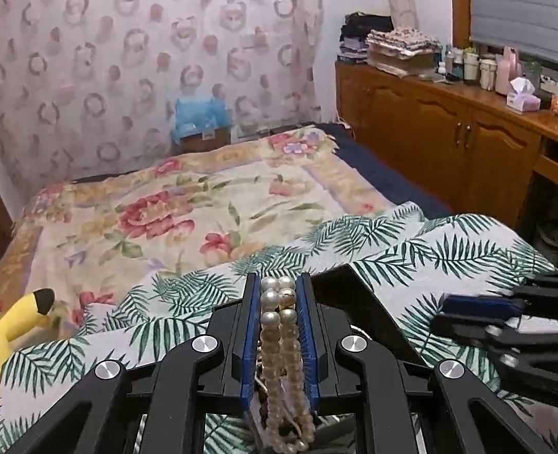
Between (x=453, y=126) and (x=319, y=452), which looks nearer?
(x=319, y=452)

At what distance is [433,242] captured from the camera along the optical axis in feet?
1.22

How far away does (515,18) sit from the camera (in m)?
1.02

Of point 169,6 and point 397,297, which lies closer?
point 397,297

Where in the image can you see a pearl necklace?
(279, 348)

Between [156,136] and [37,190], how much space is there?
0.93 metres

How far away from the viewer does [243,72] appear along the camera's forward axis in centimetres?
182.4

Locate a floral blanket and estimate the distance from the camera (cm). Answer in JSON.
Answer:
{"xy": [187, 208], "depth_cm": 102.2}

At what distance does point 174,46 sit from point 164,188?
105.1 centimetres

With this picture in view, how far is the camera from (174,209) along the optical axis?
3.350ft

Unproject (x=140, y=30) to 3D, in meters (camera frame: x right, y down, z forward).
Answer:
(-0.813, -1.124, 1.458)

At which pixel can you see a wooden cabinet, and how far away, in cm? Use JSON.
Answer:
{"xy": [460, 131], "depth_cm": 124.3}

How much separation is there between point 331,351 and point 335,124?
5.009 feet

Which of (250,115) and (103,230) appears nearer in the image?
(103,230)

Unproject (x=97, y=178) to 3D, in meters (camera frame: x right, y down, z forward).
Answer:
(-0.803, -0.203, 1.230)

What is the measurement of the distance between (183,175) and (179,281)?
601 millimetres

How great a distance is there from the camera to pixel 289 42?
178.9 centimetres

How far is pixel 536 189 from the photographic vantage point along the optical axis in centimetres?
99.1

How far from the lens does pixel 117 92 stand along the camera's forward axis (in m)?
1.60

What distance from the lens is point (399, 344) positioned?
0.22 meters
